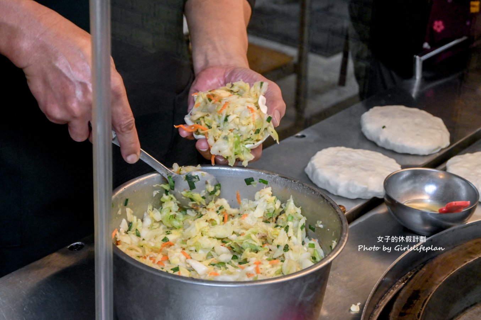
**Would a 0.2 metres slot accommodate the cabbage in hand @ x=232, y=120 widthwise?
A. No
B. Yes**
B

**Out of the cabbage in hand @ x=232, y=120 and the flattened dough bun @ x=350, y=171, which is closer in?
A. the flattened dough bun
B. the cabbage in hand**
B

